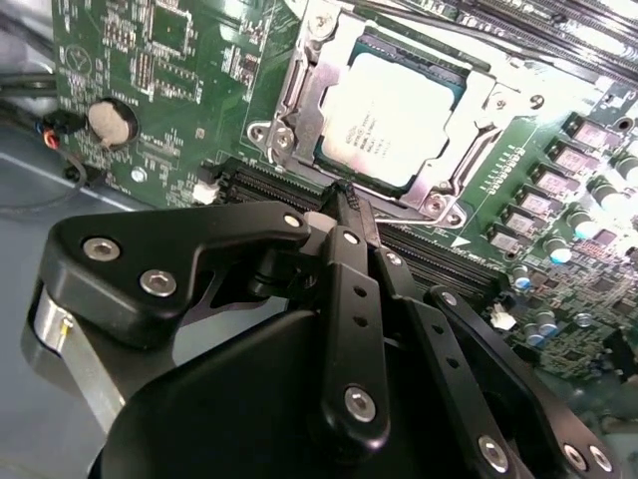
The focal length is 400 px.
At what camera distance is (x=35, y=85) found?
0.19 m

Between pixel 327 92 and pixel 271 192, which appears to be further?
pixel 271 192

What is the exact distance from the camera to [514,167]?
6.22 inches

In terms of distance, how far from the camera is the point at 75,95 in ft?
0.60

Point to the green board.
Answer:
(151, 60)

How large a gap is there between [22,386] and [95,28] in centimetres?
14.0

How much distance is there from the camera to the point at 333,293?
0.09m

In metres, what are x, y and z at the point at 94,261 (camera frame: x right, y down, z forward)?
(-0.040, 0.005, 0.070)

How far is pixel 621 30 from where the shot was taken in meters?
0.12

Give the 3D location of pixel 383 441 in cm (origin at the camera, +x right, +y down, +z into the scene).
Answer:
(1.0, 3.2, 6.2)

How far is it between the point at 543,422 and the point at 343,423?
0.175 feet

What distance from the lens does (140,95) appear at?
175mm

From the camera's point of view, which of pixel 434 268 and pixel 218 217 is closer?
pixel 218 217

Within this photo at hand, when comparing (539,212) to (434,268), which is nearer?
(539,212)

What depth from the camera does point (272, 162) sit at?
179mm

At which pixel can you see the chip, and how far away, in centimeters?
[391, 109], 14.8 centimeters

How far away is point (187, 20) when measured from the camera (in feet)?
0.50

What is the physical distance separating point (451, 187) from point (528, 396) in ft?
0.30
